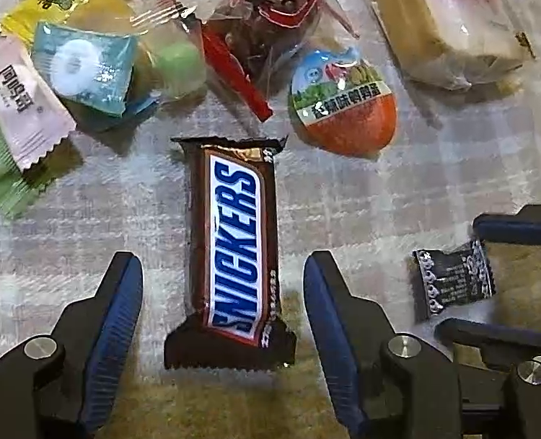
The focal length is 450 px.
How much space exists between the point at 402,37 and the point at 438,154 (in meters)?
0.057

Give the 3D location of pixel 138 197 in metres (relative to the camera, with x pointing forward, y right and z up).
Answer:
(0.141, -0.043, 0.007)

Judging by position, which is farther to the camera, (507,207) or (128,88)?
(507,207)

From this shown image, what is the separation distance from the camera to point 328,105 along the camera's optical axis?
0.526 feet

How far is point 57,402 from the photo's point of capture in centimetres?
6.9

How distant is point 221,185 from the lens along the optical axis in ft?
0.436

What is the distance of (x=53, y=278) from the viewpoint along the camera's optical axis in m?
0.125

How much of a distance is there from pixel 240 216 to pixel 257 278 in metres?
0.019

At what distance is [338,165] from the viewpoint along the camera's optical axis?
0.174m

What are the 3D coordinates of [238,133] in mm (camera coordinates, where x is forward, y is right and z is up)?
(158, -12, 31)

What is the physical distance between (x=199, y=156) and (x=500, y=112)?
182 mm

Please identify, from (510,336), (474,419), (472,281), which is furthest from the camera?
(472,281)

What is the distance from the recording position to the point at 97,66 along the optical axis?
11.9cm

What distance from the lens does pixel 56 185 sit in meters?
0.130

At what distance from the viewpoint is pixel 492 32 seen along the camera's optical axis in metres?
0.182

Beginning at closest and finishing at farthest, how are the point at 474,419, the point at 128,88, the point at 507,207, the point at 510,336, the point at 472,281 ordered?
the point at 474,419, the point at 128,88, the point at 510,336, the point at 472,281, the point at 507,207

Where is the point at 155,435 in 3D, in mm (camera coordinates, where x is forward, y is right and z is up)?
(129, -35, -72)

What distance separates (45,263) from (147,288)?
3.4cm

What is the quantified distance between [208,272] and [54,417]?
0.068 metres

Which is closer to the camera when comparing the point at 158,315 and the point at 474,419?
the point at 474,419

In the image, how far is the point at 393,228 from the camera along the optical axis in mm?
180

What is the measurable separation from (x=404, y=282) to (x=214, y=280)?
0.087 meters

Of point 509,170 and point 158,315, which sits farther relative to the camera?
point 509,170
